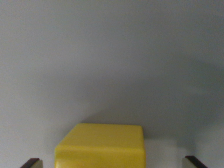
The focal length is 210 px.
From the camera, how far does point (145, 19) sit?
0.134 metres

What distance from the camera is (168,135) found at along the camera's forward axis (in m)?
0.140

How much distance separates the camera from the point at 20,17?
0.461 feet

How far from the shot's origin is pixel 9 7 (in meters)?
0.141

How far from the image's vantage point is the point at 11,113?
0.146 metres

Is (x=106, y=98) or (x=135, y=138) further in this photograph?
(x=106, y=98)

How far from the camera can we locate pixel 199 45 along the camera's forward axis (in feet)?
0.438

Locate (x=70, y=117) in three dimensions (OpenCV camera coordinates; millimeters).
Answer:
(-29, 21, 143)

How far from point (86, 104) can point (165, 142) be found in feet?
0.189

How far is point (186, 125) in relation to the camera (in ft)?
0.453

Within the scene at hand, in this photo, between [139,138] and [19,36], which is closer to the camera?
[139,138]

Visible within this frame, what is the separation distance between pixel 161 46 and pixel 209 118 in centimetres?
5.5

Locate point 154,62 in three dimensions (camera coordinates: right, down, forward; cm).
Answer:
(2.6, -1.5, 13.6)

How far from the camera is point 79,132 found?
0.420 feet

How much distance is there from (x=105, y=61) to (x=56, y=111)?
0.047 meters

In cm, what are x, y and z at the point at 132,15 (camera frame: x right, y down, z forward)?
(1.2, -4.4, 13.5)

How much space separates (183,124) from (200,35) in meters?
0.057

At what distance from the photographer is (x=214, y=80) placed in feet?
0.442

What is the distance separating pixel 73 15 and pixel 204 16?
82 millimetres

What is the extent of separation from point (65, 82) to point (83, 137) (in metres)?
0.040
